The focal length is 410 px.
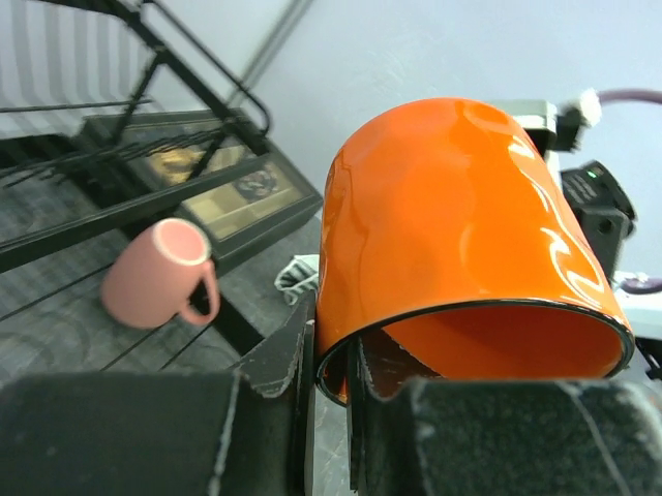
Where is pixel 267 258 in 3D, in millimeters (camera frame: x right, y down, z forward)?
(-116, 15, 682)

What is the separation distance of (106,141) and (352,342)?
0.51m

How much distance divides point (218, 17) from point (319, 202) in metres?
0.35

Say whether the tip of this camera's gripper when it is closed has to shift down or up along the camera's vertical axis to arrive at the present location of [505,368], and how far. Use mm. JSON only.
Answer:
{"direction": "down", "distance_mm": 24}

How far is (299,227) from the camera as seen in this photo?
79.1cm

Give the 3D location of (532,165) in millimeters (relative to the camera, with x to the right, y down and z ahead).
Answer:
(56, -24, 115)

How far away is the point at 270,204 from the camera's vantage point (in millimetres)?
670

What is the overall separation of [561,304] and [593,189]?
0.850 feet

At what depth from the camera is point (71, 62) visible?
1.678 ft

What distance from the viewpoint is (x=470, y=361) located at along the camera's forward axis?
149mm

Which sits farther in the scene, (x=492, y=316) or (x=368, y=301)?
(x=492, y=316)

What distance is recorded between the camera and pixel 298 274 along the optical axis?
606 mm

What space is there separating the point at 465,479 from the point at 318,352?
0.06m

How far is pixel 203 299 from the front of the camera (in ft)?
1.56

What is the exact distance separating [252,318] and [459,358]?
463mm

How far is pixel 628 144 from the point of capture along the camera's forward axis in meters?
0.68

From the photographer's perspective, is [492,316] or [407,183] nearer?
[407,183]

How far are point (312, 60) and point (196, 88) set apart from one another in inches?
19.74

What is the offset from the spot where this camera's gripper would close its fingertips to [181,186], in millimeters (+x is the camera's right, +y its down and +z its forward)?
(-101, -60, 118)

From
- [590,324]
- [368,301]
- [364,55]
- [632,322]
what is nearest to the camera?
[368,301]

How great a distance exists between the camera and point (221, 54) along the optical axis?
2.448 ft

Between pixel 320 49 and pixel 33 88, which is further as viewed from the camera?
pixel 320 49

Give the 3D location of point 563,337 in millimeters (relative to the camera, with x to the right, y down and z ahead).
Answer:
(73, 28, 130)

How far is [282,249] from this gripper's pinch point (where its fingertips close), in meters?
0.58

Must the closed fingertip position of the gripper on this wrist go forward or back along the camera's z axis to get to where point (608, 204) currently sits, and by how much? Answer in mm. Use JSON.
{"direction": "forward", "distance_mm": 139}

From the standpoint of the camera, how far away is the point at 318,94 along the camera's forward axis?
83.8cm

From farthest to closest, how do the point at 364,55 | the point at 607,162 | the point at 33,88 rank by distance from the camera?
the point at 364,55 → the point at 607,162 → the point at 33,88
